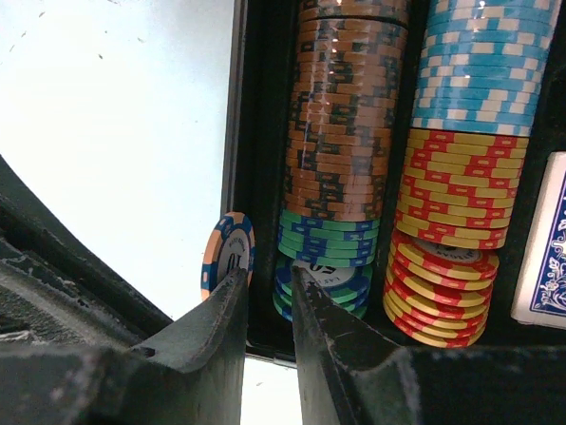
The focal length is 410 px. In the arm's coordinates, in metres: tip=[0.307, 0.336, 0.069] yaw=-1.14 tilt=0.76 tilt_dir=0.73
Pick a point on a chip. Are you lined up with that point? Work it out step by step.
Chip: at (232, 240)
Spot straight below the gripper: (280, 265)
Gap right in the image ≈ -0.011 m
Gap up in the image ≈ 0.015 m
Image right, in the arm's axes = (cos(yaw), sin(yaw)) = (cos(-1.14), sin(-1.14)) = (0.418, -0.909)
Image up, in the arm's axes = (-sin(yaw), cos(yaw)) = (0.909, 0.418)
Move = gap right · image right + gap up · image up = -0.011 · (0.418, -0.909) + 0.015 · (0.909, 0.418) = (0.009, 0.016) m
Target = tip + move = (0.307, 0.336) + (0.009, 0.016) = (0.316, 0.352) m
Length of the move = √(0.009² + 0.016²) = 0.018 m
Lined up (within 0.02 m)? 0.018 < 0.02, so yes
